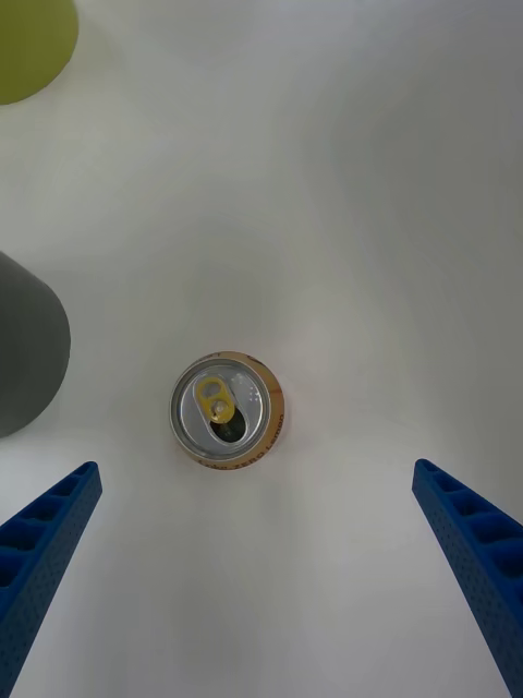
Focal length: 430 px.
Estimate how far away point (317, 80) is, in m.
0.399
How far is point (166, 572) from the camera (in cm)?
33.7
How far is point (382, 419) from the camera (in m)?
0.339
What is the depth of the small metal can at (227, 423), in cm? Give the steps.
Real size ≈ 6.3 cm
Endpoints: (227, 352), (227, 469)
Size in the image = 469 - 352 = 117 px
Depth = focal length * real size / size in the image = 430 * 6.3 / 117 = 23.2 cm
